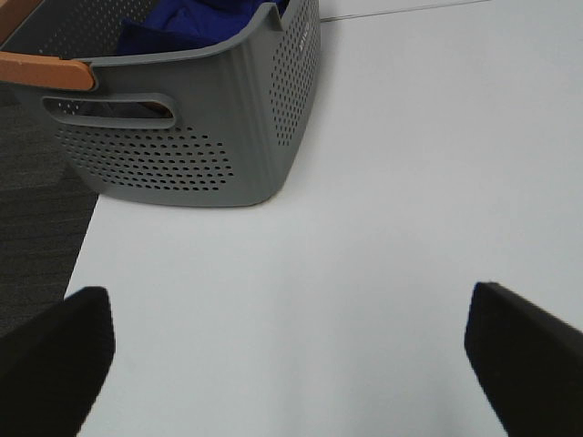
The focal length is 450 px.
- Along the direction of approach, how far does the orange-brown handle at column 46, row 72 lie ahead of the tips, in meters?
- 0.256 meters from the fingertips.
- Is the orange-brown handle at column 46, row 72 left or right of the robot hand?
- My answer: left.
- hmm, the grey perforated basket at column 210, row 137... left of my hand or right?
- Left, that's it.
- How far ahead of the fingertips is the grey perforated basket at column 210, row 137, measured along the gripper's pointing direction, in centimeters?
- Something like 28.0 centimeters.
